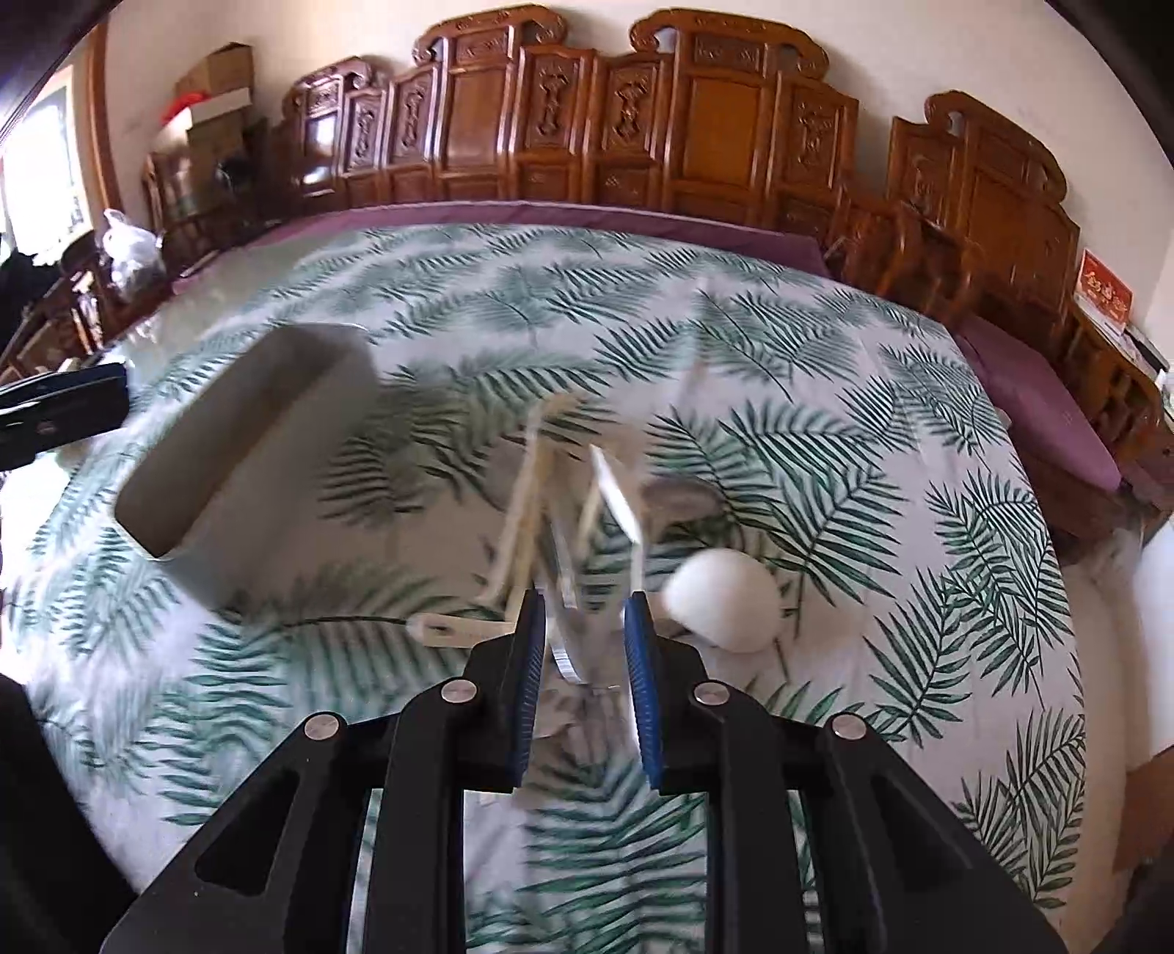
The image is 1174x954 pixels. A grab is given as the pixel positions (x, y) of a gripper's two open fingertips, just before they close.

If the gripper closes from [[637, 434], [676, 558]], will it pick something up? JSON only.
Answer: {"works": false, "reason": "slips"}

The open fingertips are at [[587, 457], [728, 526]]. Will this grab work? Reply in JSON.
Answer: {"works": true}

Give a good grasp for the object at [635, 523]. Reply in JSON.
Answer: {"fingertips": [[576, 473], [735, 511]]}

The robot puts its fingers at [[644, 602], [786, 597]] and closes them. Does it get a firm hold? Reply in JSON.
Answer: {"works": true}

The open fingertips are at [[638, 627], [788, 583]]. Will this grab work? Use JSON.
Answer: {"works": true}

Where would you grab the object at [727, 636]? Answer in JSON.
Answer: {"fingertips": [[710, 545], [728, 675]]}

